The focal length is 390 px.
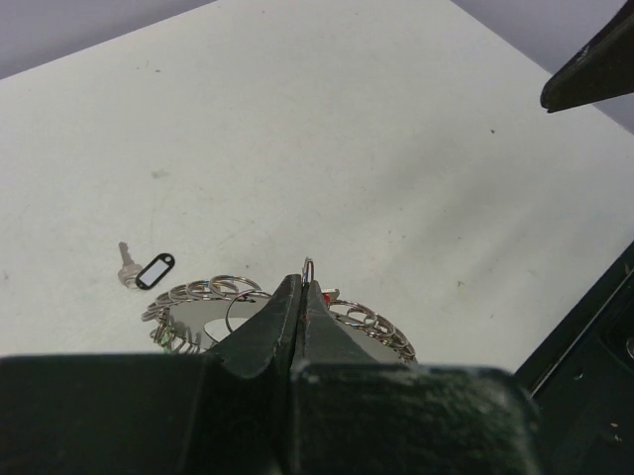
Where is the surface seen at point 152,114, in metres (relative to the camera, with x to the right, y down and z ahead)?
(-0.219, -0.172, 0.521)

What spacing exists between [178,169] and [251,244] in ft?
0.456

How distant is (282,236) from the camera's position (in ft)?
1.514

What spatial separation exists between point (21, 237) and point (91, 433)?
0.501 metres

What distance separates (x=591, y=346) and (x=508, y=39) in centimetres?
57.1

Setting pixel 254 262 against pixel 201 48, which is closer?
pixel 254 262

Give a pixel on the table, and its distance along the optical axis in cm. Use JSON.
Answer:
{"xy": [149, 270], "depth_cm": 42.4}

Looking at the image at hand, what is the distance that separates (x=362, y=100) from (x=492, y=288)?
321 millimetres

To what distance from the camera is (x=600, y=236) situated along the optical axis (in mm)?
512

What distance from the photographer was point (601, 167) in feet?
1.860

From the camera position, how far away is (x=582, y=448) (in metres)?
0.390

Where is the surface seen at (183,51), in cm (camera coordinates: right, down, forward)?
(-19.7, -28.5, 57.9)

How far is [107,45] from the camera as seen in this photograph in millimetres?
568

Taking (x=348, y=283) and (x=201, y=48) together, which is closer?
(x=348, y=283)

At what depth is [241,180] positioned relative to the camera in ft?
1.607

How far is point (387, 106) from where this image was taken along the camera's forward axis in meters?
0.575

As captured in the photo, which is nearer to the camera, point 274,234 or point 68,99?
point 274,234

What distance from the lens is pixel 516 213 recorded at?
0.513m

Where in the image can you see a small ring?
(308, 268)
